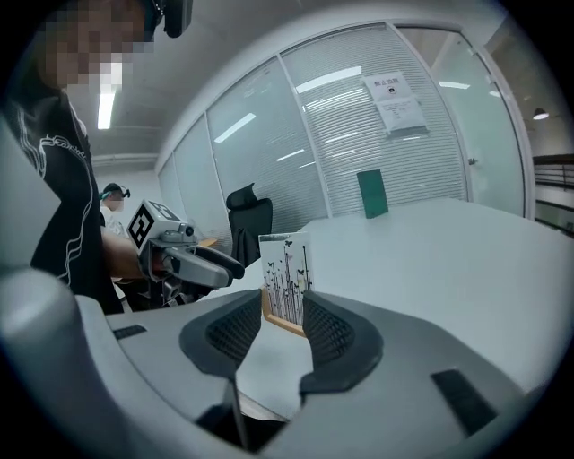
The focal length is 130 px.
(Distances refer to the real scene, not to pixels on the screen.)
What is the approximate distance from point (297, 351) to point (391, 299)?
170 millimetres

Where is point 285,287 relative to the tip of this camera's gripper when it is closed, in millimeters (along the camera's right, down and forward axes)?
(6, 37, 82)

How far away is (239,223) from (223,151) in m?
0.873

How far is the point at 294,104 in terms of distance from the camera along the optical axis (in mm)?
900

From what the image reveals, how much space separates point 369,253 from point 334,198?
70.9 centimetres

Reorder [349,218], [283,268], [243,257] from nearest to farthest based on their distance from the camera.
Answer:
[283,268]
[349,218]
[243,257]

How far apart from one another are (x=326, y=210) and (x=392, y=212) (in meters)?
0.477

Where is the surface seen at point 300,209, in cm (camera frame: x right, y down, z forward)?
(12.5, -14.2, 112.4)

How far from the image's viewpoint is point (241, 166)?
1.273 meters

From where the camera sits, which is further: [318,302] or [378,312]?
[318,302]

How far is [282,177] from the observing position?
44.07 inches

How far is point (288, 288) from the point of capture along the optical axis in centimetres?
18.6

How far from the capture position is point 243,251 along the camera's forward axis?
36.92 inches

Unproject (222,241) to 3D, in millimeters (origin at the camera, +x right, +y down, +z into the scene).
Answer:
(-844, 207, 1709)

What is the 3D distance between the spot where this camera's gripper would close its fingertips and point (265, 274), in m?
0.112

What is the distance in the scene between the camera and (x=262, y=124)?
41.92 inches

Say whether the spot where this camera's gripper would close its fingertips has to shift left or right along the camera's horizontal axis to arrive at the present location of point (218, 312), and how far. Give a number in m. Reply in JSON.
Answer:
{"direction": "left", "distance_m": 0.034}

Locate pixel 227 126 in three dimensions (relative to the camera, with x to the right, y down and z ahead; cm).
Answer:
(-64.7, -109.9, 123.0)

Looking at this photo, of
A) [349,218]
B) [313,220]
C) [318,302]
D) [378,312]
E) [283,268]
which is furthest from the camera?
[313,220]

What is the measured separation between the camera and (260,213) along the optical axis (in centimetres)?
100.7

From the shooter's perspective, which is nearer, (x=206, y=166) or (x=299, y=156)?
(x=299, y=156)

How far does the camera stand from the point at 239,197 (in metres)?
1.093

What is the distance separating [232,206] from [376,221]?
3.530ft

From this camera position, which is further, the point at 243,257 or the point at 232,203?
the point at 232,203

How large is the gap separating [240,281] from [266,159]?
108.2 centimetres

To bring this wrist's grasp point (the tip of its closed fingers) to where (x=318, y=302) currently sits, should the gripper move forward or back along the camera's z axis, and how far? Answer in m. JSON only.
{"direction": "back", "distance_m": 0.019}

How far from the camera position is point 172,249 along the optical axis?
0.154m
